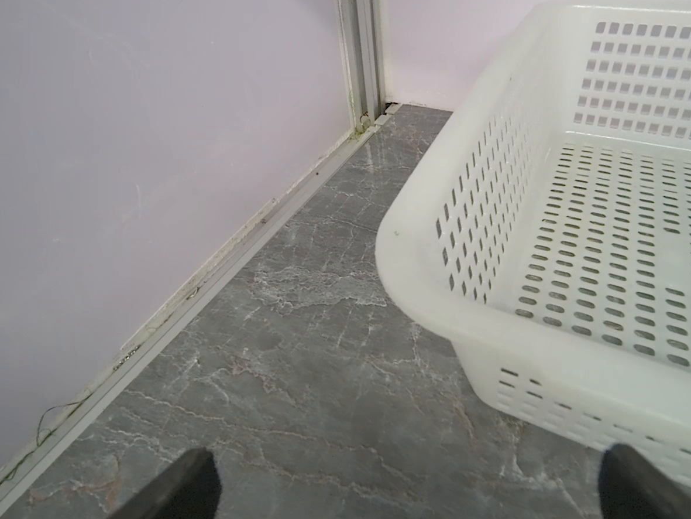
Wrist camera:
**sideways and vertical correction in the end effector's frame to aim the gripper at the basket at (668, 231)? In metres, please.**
right: 0.188 metres, down: 0.026 metres

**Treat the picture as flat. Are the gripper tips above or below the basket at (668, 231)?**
below

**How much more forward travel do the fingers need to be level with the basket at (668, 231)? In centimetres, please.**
18.5 centimetres

